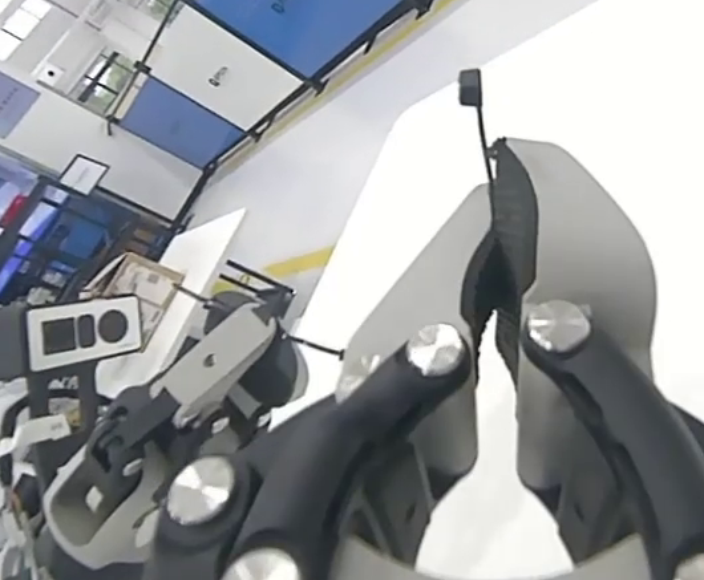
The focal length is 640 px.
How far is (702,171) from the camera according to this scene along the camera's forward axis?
0.998 ft

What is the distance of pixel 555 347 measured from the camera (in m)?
0.08

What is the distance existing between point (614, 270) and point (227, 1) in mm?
3932

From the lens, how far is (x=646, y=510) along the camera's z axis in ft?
0.21

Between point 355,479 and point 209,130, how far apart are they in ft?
16.93

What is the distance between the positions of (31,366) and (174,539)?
0.30 metres

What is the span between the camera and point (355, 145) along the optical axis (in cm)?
285.1

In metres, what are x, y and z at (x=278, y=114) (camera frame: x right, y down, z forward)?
(-0.471, -1.297, 4.414)

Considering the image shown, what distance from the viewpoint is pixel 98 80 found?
19.384 feet

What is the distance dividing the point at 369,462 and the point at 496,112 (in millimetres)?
539

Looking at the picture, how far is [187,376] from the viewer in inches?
11.10

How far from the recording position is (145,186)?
217.46 inches

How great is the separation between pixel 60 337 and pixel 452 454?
1.011 ft

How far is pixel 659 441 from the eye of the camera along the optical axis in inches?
2.59

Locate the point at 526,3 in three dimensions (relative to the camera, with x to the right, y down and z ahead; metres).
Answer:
(0.646, -1.065, 1.991)

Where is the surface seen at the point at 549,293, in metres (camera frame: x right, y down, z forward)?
(0.030, 0.000, 0.087)

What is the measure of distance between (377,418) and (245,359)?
20.1 cm

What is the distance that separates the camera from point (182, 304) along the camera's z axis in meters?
1.71
